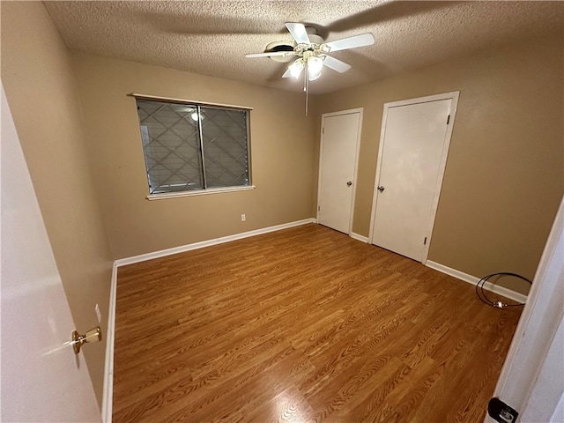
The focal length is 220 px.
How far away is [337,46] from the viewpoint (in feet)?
5.57

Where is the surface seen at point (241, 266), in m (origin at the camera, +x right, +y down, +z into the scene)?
(-0.51, 0.69, 2.82)

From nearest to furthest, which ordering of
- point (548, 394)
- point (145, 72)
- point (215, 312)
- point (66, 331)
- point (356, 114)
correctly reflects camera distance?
1. point (548, 394)
2. point (66, 331)
3. point (215, 312)
4. point (145, 72)
5. point (356, 114)

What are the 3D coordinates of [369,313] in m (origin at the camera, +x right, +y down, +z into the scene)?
(0.80, 0.92, 2.03)

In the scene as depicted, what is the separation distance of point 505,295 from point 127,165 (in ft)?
14.2

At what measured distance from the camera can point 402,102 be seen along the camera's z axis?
2.81 m

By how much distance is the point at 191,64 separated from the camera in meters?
2.56

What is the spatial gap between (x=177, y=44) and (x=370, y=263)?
3197 millimetres

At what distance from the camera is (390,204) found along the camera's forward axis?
3148 mm

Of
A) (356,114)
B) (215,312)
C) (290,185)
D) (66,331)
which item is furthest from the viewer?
(290,185)

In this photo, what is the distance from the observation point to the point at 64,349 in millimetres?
577

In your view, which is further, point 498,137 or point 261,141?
point 261,141

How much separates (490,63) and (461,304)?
2.31 meters

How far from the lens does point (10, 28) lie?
0.91 meters

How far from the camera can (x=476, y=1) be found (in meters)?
1.47

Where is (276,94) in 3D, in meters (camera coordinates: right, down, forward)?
(-0.09, -1.83, 3.52)

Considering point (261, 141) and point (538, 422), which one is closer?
point (538, 422)

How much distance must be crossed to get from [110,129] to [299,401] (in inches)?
121

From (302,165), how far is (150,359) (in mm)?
3445

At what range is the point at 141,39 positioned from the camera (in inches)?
78.3

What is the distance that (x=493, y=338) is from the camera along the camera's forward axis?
1.76 metres

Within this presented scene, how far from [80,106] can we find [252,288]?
8.47ft

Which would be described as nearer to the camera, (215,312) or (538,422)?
(538,422)
